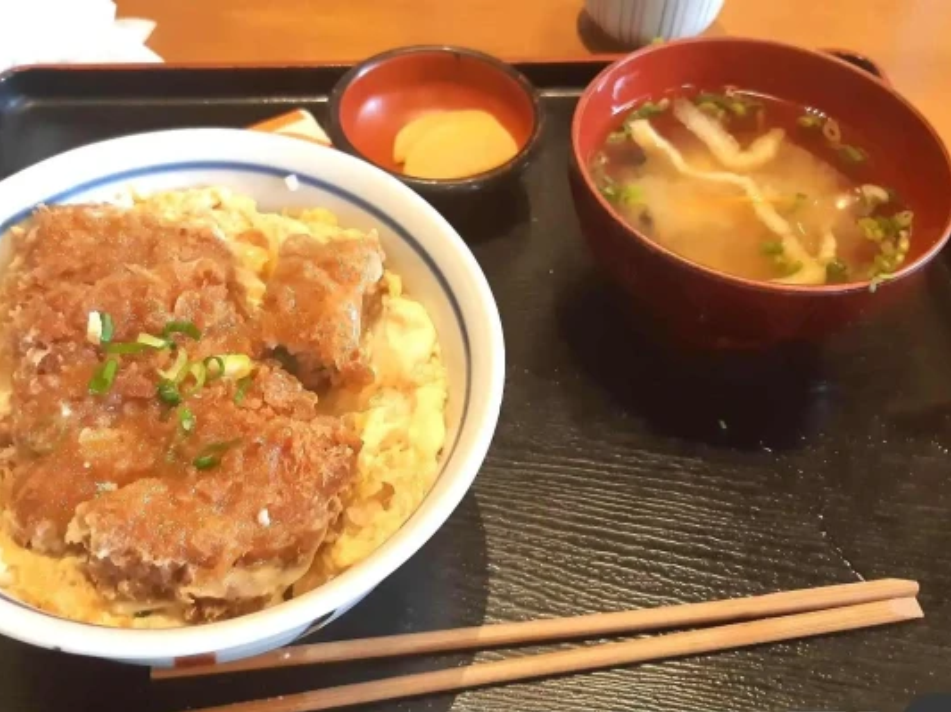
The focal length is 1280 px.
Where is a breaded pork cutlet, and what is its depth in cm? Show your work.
Location: (191, 439)
Opposite edges: (102, 207), (248, 600)
Size in pixels = sqrt((248 - 102)^2 + (600 - 207)^2) = 419 px
Actual size ≈ 10.6 cm
Distance = focal length * actual size / size in pixels = 1280 * 10.6 / 419 = 32.4 cm
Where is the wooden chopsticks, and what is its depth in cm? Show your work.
Location: (564, 629)
Opposite edges: (152, 671), (917, 586)
Size in pixels = sqrt((917 - 152)^2 + (671 - 586)^2) = 770 px
Actual size ≈ 20.6 cm
Distance = focal length * actual size / size in pixels = 1280 * 20.6 / 770 = 34.2 cm
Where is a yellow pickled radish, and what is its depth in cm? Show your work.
Location: (455, 145)
Opposite edges: (395, 152), (514, 140)
Size in pixels = sqrt((514 - 395)^2 + (152 - 140)^2) = 120 px
Actual size ≈ 4.3 cm
Distance = focal length * actual size / size in pixels = 1280 * 4.3 / 120 = 45.9 cm
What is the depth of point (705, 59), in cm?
43.4
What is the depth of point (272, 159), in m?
0.379
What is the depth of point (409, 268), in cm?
36.5
